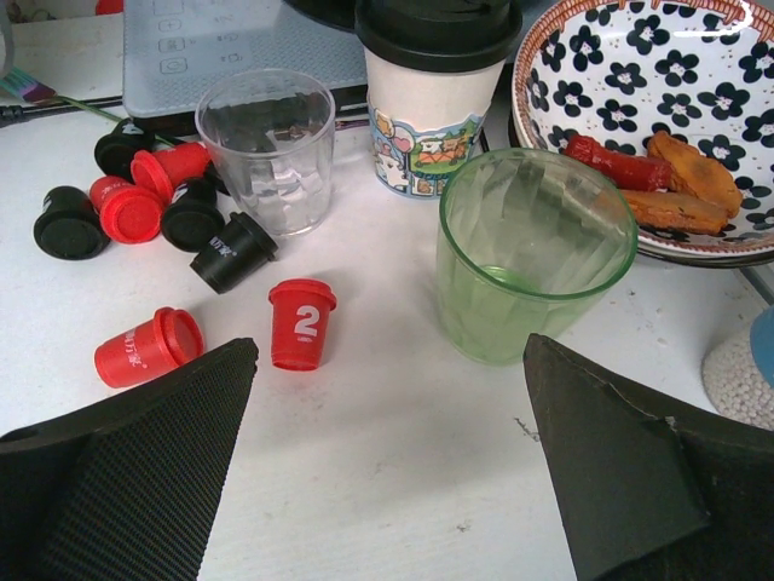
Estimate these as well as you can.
Give the straight-line distance between the flowered plate near column 622, row 72 and the tool tip.
Roughly 11.8 inches
